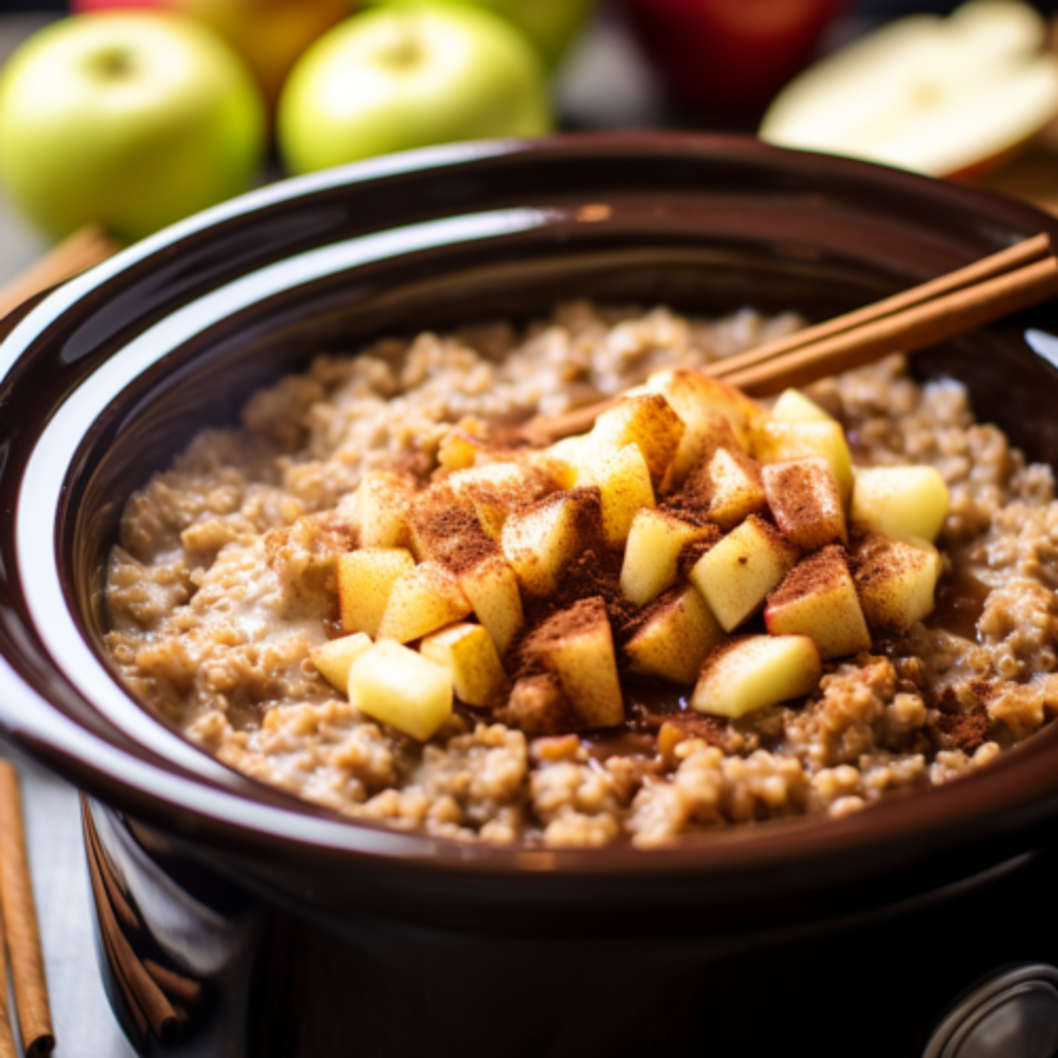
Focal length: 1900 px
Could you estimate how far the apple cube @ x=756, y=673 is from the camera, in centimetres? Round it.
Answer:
approx. 33 centimetres
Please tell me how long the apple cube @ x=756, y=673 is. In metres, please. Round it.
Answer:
approx. 0.02 metres
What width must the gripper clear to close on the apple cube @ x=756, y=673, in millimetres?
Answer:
approx. 13 millimetres
